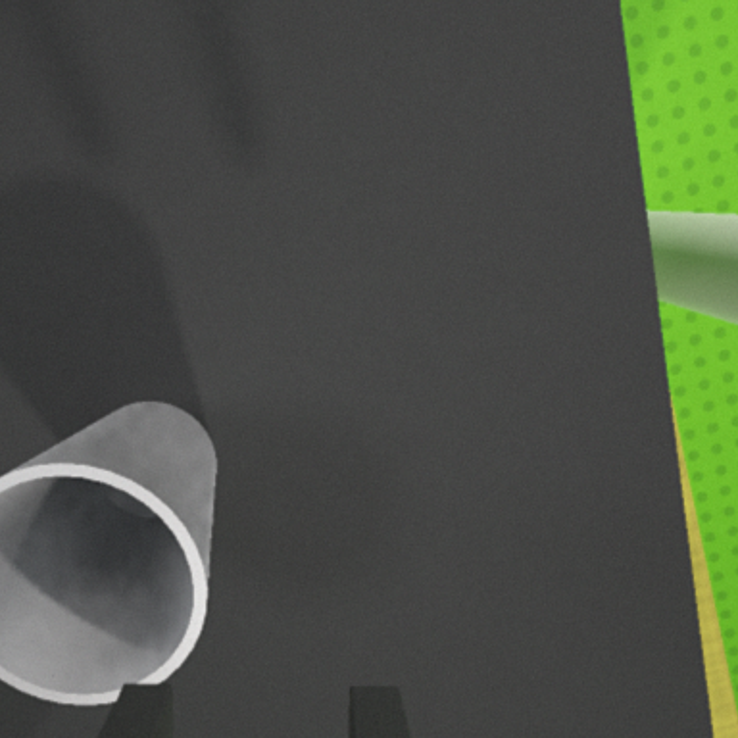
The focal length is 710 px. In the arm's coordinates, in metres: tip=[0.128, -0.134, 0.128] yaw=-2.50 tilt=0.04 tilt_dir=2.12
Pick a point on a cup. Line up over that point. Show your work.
Cup: pixel (89, 558)
Spot straight below the gripper: (290, 453)
Error right in the picture ≈ -0.064 m
Error up in the picture ≈ -0.024 m
Picture right, in the arm's axes = (cos(yaw), sin(yaw)) = (cos(-2.50), sin(-2.50)) = (-0.801, -0.598)
Picture up, in the arm's axes = (-sin(yaw), cos(yaw)) = (0.598, -0.801)
Move = error right × picture right + error up × picture up = -0.064 × (-0.801, -0.598) + (-0.024) × (0.598, -0.801) = (0.037, 0.057) m
Goal = tip + move = (0.128, -0.134) + (0.037, 0.057) = (0.165, -0.077) m
Length of the move = √(0.037² + 0.057²) = 0.068 m
Lined up before the move (within 0.02 m)? 0.068 ≥ 0.02, so no
